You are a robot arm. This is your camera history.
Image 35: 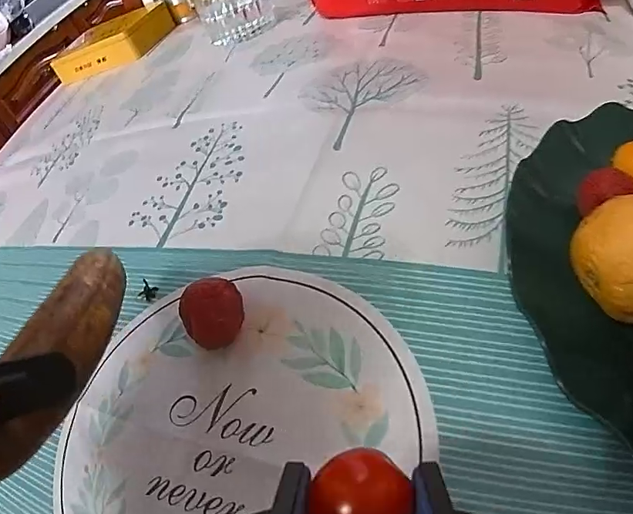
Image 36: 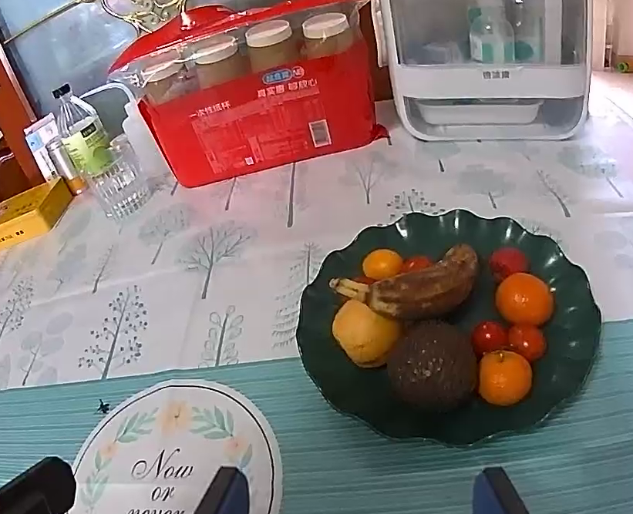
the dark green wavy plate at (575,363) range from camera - 29.2 cm
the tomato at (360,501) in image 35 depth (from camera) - 9.6 cm
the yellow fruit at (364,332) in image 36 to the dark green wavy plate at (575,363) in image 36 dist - 15.4 cm
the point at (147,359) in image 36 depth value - 42.6 cm
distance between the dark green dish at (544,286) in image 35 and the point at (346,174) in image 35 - 14.7 cm
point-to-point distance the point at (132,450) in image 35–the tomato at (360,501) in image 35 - 15.8 cm
